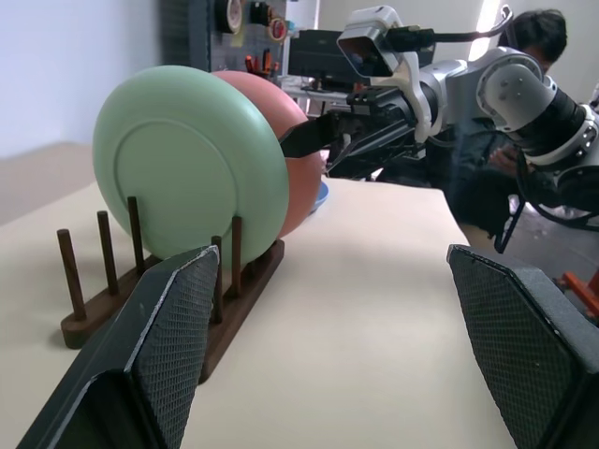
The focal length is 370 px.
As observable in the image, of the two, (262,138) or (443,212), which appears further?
(443,212)

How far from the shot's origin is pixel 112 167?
0.31 meters

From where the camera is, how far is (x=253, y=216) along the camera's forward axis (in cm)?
29.5

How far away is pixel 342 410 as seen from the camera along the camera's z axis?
10.05 inches

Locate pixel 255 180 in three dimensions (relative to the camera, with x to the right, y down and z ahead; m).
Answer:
(-0.033, -0.034, 0.278)

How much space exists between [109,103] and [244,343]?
8.70 inches

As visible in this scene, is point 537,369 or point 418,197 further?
point 418,197

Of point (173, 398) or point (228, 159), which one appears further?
point (228, 159)

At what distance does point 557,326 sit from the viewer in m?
0.06

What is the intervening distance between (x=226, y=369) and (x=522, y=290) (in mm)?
249

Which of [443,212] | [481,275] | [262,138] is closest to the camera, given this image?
[481,275]

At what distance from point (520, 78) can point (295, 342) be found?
0.993ft

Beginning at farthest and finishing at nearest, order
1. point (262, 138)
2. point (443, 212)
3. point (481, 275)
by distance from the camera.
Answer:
1. point (443, 212)
2. point (262, 138)
3. point (481, 275)

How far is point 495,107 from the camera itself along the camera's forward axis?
340 mm

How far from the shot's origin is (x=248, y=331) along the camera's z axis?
1.046 ft

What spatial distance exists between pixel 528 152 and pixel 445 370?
0.23m

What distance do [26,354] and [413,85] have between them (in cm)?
36.8

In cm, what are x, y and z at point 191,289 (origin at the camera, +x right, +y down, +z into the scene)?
(-2.4, 1.4, 8.3)

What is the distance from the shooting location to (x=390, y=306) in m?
0.37

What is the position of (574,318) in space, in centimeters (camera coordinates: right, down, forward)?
(4.8, 1.6, 6.4)

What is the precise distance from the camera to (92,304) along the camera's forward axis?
30.5cm

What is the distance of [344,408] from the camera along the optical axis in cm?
25.6
